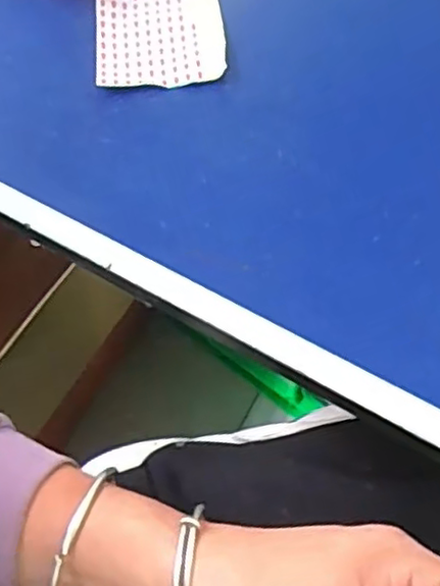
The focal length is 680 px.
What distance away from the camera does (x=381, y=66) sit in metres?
0.548

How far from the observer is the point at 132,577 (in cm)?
27.8

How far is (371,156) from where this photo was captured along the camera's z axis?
0.474 meters

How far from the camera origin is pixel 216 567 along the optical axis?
0.268 metres

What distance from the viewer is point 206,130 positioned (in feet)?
1.556

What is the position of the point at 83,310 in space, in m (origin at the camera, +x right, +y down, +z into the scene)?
(-0.154, 0.018, 0.758)

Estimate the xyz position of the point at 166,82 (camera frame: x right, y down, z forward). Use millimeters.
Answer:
(-41, -160, 507)

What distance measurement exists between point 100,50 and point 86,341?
14.34 inches

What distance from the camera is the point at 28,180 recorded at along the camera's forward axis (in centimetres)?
44.8

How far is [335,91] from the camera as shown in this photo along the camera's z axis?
523mm

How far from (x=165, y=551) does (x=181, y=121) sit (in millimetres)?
306

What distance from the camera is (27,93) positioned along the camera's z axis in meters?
0.490

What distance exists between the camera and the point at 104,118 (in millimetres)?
484

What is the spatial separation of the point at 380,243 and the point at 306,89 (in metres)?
0.157

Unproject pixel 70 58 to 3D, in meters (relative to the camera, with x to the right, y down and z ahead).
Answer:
(-0.115, -0.180, 0.511)
